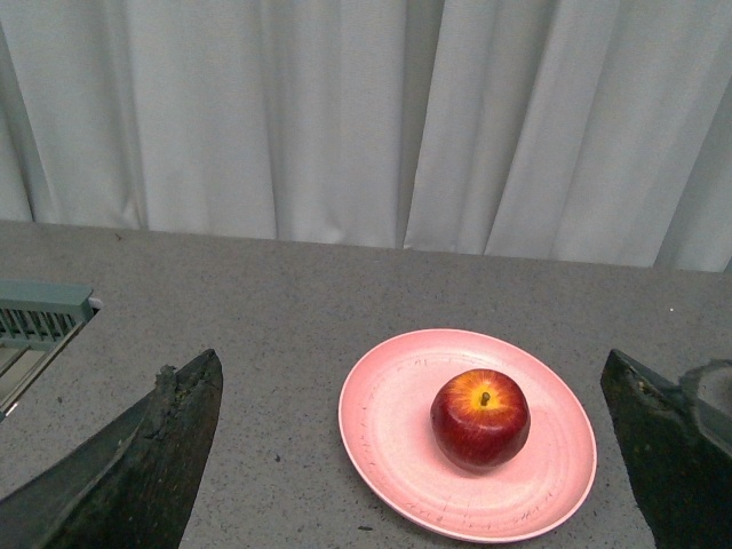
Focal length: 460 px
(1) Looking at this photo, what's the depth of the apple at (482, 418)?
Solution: around 35.3 cm
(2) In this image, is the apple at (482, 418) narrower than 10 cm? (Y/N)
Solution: Y
